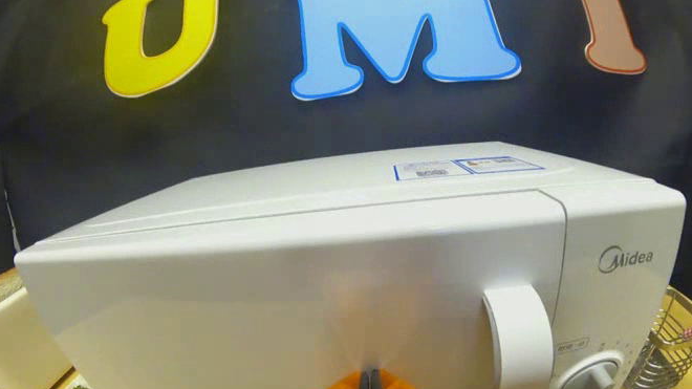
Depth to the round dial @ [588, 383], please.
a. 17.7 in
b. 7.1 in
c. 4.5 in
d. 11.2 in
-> c. 4.5 in
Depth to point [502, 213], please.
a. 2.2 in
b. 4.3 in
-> b. 4.3 in
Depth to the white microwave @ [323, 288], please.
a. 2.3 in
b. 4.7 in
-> b. 4.7 in
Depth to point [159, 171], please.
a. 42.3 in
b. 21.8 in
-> b. 21.8 in
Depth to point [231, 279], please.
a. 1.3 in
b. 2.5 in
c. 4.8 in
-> c. 4.8 in
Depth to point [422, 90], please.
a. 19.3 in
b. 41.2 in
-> a. 19.3 in
